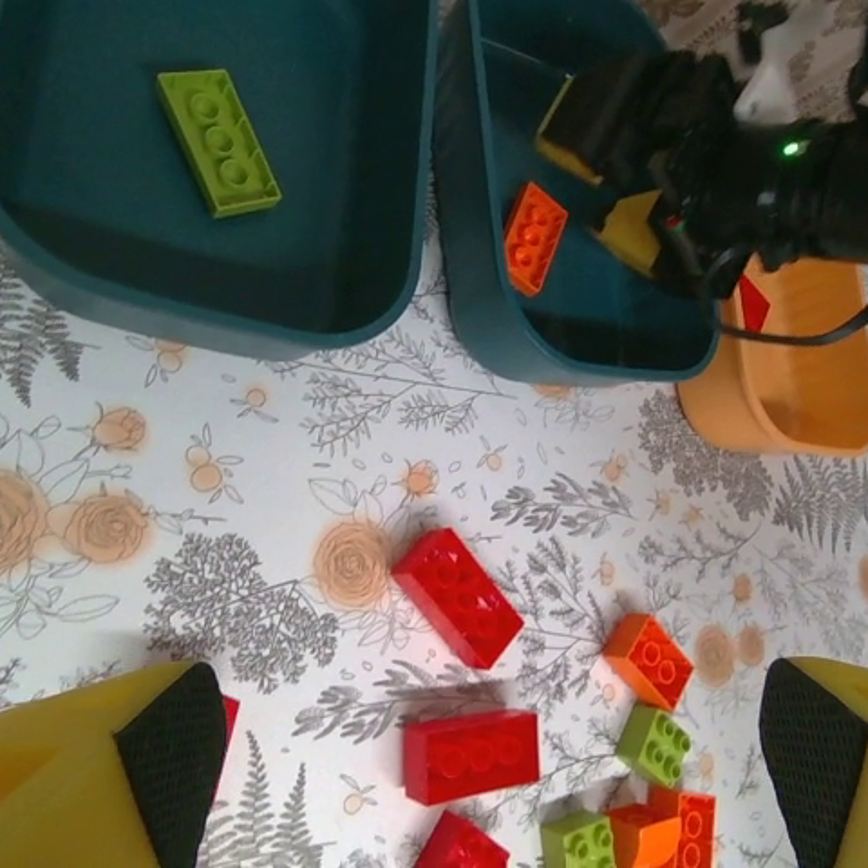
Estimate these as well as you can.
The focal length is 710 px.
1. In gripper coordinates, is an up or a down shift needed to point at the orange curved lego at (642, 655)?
down
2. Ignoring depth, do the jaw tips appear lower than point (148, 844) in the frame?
no
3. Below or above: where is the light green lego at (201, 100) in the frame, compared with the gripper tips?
above
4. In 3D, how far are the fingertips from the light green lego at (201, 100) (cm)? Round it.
31
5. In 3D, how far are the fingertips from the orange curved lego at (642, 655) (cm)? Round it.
32
